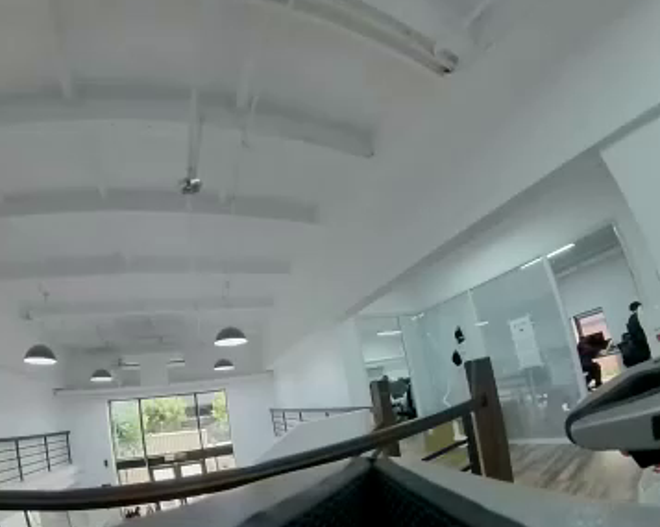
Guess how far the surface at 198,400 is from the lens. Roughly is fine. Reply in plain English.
Maybe 635 centimetres.
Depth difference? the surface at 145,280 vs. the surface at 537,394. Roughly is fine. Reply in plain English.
It's 189 centimetres deeper.
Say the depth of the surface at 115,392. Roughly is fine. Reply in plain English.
I'd estimate 567 centimetres.
